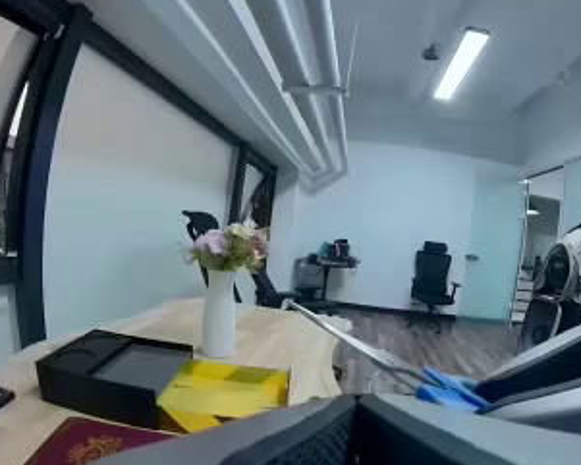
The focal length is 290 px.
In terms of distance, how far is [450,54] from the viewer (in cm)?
221.4

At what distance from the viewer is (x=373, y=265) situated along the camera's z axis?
12.889ft

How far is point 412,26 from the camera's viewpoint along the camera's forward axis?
8.231ft

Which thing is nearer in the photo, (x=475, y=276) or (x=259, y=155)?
(x=259, y=155)

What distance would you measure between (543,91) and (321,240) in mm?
3809

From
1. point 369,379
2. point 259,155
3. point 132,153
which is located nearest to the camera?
point 132,153

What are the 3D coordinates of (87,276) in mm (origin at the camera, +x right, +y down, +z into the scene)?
(-887, 176, 1181)

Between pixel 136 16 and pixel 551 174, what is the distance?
4617 millimetres

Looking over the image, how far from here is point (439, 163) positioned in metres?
3.86

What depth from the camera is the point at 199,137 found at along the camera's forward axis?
1978mm

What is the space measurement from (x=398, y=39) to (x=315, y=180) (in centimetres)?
214.6

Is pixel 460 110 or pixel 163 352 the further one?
pixel 460 110

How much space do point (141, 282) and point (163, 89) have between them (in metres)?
1.02

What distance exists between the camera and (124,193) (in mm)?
1381

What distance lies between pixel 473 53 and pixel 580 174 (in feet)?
6.26

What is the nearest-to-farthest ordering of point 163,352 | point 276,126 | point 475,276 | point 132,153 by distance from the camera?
1. point 163,352
2. point 132,153
3. point 276,126
4. point 475,276

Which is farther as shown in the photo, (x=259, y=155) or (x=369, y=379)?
(x=259, y=155)

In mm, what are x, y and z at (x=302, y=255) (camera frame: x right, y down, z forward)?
(154, 319, 4036)

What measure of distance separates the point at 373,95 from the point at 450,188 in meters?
1.83

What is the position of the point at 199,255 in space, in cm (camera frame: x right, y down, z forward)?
(-22.9, 5.6, 73.7)

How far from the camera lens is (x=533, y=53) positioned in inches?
87.30

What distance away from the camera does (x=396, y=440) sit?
0.233 feet

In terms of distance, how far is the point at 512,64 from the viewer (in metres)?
2.53
